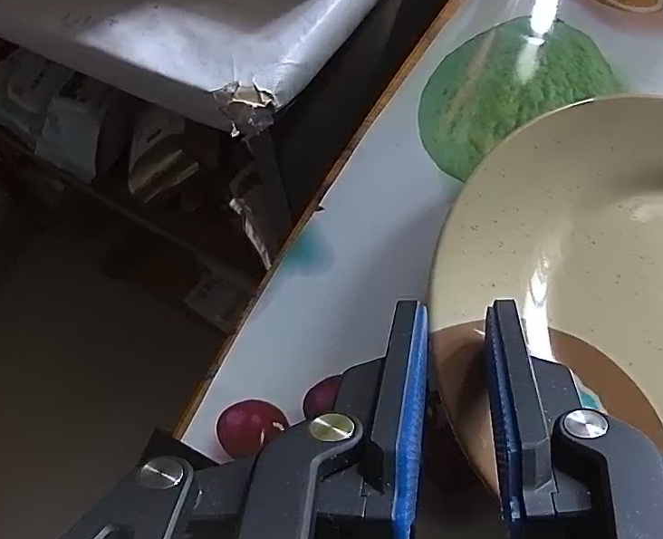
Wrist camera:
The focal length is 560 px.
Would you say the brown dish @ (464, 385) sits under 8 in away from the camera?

yes

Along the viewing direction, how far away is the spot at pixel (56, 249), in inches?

35.3 in

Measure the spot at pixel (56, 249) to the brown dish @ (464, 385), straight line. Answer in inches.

36.8 in

